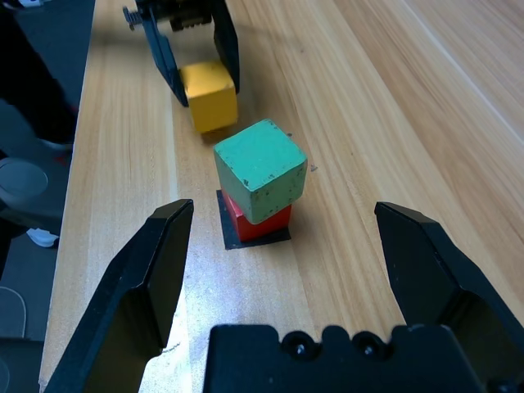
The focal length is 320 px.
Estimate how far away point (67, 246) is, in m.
0.245
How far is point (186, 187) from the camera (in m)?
0.274
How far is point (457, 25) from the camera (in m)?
0.397
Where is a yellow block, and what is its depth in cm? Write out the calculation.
Position in the image: (208, 82)
Edge pixels: (202, 62), (220, 127)
Span in the image = √((220 − 202)² + (127 − 62)²) = 67 px
Real span ≈ 5.8 cm
Distance = focal length × real span ÷ span in the image = 320 × 5.8 ÷ 67 = 27.7 cm
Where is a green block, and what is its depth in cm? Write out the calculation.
Position in the image: (260, 164)
Edge pixels: (240, 133), (285, 206)
Span in the image = √((285 − 240)² + (206 − 133)²) = 86 px
Real span ≈ 5.4 cm
Distance = focal length × real span ÷ span in the image = 320 × 5.4 ÷ 86 = 20.1 cm
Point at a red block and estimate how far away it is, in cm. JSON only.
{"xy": [248, 231], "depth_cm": 23.5}
